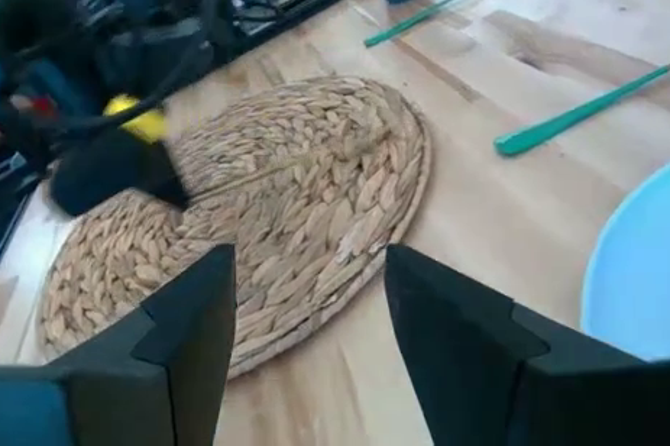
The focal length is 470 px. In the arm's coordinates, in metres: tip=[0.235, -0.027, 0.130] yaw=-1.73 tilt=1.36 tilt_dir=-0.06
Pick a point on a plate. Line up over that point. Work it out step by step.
Plate: at (660, 274)
Spot straight below the gripper: below the image
Gap right in the image ≈ 0.116 m
Gap up in the image ≈ 0.067 m
Image right, in the arm's axes = (cos(yaw), sin(yaw)) = (cos(-1.73), sin(-1.73)) = (-0.159, -0.987)
Image up, in the arm's axes = (-sin(yaw), cos(yaw)) = (0.987, -0.159)
Move = gap right * image right + gap up * image up = 0.116 * (-0.159, -0.987) + 0.067 * (0.987, -0.159) = (0.048, -0.125) m
New position = tip + move = (0.235, -0.027) + (0.048, -0.125) = (0.283, -0.152) m
Length of the move = sqrt(0.048^2 + (-0.125)^2) = 0.134 m
Lined up before moving (within 0.02 m)? 0.134 >= 0.02, so no
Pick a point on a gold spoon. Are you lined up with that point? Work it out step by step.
Gold spoon: at (515, 142)
Spot straight below the gripper: below the image
Gap right in the image ≈ 0.108 m
Gap up in the image ≈ 0.196 m
Image right, in the arm's axes = (cos(yaw), sin(yaw)) = (cos(-1.73), sin(-1.73)) = (-0.159, -0.987)
Image up, in the arm's axes = (-sin(yaw), cos(yaw)) = (0.987, -0.159)
Move = gap right * image right + gap up * image up = 0.108 * (-0.159, -0.987) + 0.196 * (0.987, -0.159) = (0.176, -0.138) m
New position = tip + move = (0.235, -0.027) + (0.176, -0.138) = (0.411, -0.165) m
Length of the move = sqrt(0.176^2 + (-0.138)^2) = 0.224 m
Lined up (within 0.02 m)? 0.224 >= 0.02, so no
